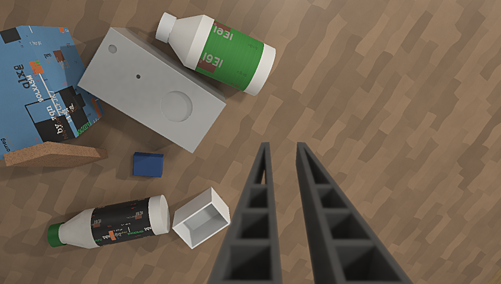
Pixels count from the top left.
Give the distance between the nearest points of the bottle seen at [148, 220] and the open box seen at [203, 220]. 8 mm
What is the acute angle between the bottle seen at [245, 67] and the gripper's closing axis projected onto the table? 25°
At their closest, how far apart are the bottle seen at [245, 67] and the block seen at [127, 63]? 4 mm
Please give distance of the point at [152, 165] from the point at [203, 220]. 115 mm
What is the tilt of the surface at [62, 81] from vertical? 0°
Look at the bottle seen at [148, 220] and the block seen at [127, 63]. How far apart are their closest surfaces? 90 mm
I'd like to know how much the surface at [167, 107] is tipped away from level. 0°
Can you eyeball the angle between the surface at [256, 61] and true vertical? 74°
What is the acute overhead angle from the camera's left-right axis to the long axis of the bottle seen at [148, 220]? 9°
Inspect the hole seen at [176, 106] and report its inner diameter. 34 mm
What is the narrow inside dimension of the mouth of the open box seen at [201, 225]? 38 mm
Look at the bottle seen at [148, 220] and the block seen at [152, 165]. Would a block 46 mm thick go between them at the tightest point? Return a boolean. false
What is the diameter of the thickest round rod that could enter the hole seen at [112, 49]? 8 mm
